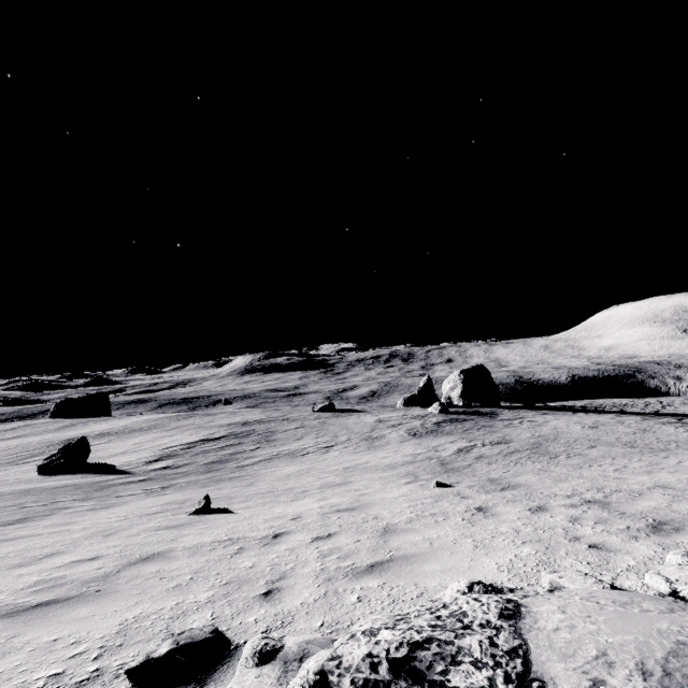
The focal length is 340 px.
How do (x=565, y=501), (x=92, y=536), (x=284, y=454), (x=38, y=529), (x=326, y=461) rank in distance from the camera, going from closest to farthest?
(x=565, y=501)
(x=92, y=536)
(x=38, y=529)
(x=326, y=461)
(x=284, y=454)

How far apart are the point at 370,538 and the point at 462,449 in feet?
43.8

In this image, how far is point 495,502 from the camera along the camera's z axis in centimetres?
755

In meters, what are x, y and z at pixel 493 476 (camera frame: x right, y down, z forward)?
(4.88, 4.32, 11.20)

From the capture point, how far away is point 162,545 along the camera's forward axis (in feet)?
21.5

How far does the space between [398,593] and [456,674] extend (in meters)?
1.75

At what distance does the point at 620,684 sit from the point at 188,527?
8.37 m

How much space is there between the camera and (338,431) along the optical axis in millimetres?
29188

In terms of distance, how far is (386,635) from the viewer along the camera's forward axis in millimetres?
2385

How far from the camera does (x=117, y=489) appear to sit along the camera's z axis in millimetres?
15289

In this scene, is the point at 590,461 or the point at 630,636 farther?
the point at 590,461

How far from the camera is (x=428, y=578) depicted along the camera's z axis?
394 centimetres

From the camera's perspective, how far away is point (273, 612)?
351cm

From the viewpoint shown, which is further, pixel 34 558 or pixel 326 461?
pixel 326 461

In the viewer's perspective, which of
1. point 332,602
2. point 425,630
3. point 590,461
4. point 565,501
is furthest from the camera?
point 590,461

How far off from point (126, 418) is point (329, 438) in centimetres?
5504

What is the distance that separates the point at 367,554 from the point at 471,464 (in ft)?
33.2

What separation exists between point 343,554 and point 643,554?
148 inches

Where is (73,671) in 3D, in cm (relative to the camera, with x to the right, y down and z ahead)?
(-218, 264, 278)

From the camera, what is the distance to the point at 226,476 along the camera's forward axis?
16.6 m

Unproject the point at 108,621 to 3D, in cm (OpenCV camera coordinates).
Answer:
(-249, 293, 363)

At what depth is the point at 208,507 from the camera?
9797mm

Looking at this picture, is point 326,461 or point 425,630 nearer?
point 425,630
